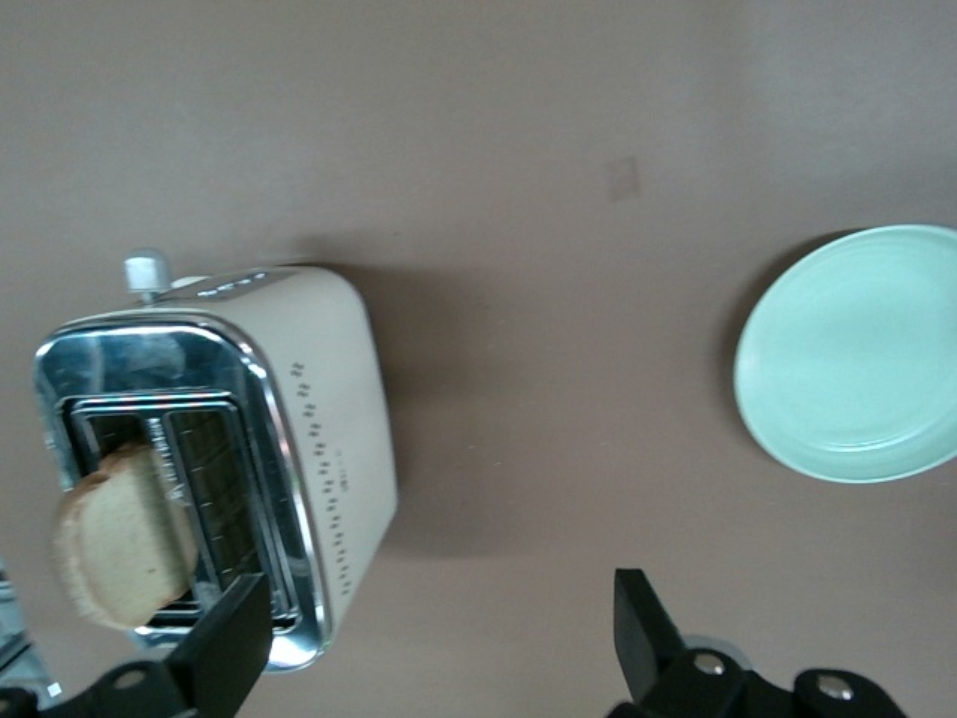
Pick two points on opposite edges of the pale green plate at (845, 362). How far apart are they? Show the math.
Actual size ~ 19.0 cm
Edges: (845, 237), (845, 480)
Size in pixels = 480 - 237 = 243 px
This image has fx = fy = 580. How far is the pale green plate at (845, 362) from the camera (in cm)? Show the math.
Depth = focal length * actual size / size in pixels = 580 * 19.0 / 243 = 45.3 cm
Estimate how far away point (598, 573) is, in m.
0.538
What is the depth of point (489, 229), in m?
0.448
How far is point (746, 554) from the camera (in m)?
0.512
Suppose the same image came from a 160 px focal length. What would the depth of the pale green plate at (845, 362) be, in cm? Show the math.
Depth = focal length * actual size / size in pixels = 160 * 19.0 / 243 = 12.5 cm
